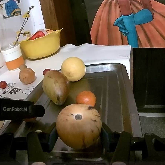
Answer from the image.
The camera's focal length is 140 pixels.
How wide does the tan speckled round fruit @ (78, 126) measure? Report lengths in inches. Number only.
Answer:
1.6
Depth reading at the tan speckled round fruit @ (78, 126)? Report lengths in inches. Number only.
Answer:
4.5
